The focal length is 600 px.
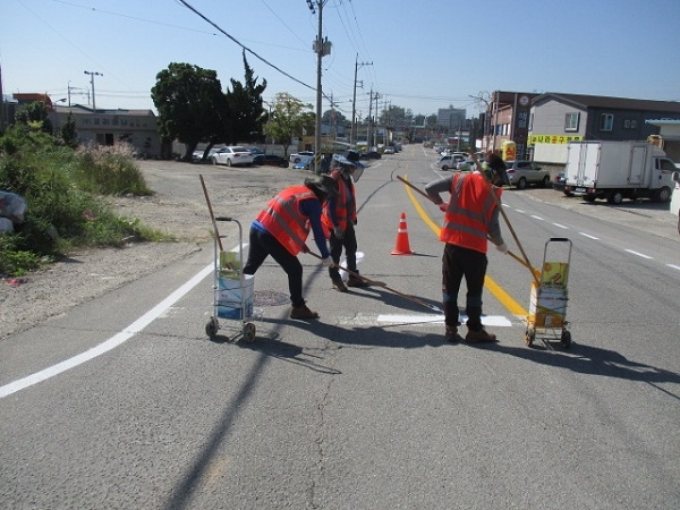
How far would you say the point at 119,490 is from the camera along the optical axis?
3.19 metres

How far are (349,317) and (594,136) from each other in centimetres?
4956

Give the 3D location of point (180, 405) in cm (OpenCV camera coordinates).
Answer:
(-112, 106, 423)

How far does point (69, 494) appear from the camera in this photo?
3.13 metres

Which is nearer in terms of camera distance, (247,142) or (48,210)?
(48,210)

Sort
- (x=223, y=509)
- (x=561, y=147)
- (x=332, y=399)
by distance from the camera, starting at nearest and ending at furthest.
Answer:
(x=223, y=509) → (x=332, y=399) → (x=561, y=147)

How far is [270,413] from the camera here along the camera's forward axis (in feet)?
13.5

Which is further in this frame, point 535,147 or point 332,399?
point 535,147

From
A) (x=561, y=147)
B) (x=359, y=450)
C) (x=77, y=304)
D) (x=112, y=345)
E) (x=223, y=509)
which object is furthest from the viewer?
(x=561, y=147)

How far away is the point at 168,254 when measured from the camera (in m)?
10.5

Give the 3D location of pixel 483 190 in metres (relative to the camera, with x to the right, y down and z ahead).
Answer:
(1.31, -0.58, 5.49)

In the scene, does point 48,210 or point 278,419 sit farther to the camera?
point 48,210

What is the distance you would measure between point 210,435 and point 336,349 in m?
1.90

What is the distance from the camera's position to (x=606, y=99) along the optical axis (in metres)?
54.1

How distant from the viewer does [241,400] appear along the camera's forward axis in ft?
14.1

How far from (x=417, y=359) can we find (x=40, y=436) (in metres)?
2.97

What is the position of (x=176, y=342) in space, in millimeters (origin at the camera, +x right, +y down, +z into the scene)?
(-1515, 813, 5566)

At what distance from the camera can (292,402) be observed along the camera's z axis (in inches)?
169

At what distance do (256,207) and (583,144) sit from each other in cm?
1667

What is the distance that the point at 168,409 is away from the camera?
13.6 feet

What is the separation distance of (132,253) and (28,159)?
3.97 m

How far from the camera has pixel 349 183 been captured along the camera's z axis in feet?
25.6

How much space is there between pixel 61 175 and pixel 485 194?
10248 millimetres
